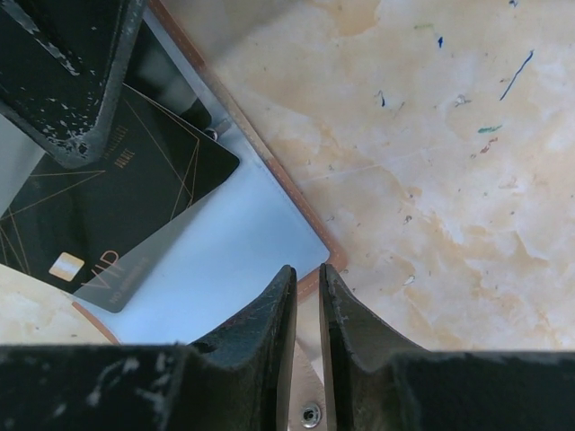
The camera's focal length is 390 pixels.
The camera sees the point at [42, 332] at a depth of 17 centimeters.
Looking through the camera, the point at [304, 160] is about 16 centimeters away.
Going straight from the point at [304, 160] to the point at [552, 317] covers 16 centimeters.
